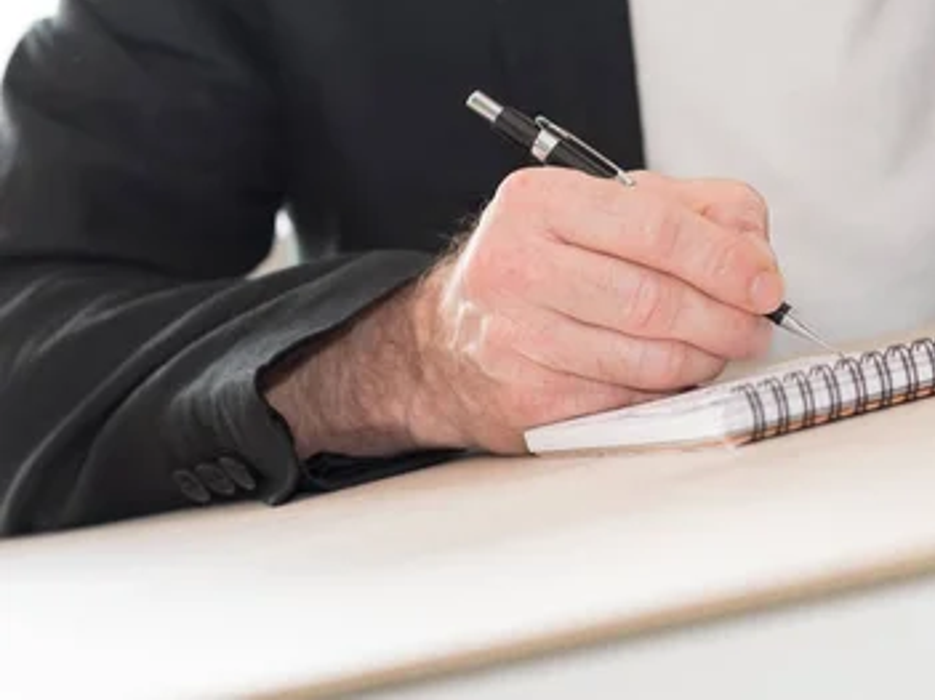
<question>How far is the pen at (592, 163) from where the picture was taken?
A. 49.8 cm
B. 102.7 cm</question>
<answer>B</answer>
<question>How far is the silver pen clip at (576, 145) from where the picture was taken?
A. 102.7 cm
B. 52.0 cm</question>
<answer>A</answer>
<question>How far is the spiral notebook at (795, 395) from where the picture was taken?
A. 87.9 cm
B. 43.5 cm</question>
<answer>A</answer>
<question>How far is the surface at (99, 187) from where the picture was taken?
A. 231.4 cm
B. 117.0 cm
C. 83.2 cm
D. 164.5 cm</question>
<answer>B</answer>
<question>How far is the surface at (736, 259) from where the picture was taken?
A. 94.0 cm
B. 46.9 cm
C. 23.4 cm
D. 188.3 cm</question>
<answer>A</answer>
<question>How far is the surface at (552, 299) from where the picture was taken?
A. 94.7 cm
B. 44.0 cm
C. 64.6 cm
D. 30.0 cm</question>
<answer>A</answer>
